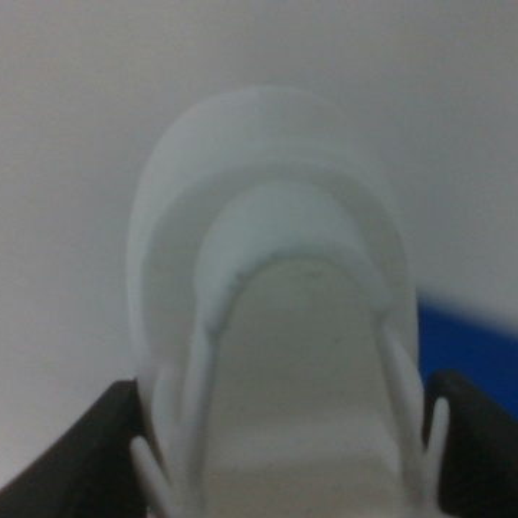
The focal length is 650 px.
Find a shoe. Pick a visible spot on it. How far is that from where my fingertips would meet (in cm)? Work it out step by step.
Where the fingertips would meet: pixel (293, 418), depth ≈ 11.9 cm
Shoe: pixel (274, 300), depth ≈ 13.1 cm
Ahead = object depth − fingertip depth = 13.1 − 11.9 = 1.2 cm
Right of the fingertips ≈ -0.4 cm
Down from the fingertips ≈ -2.1 cm
Straight-line distance = √(ahead² + right² + down²) = √(1.2² + (-0.4)² + (-2.1)²) = 2.5 cm
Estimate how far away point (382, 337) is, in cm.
19.9
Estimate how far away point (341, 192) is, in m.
0.186
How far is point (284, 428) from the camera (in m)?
0.117
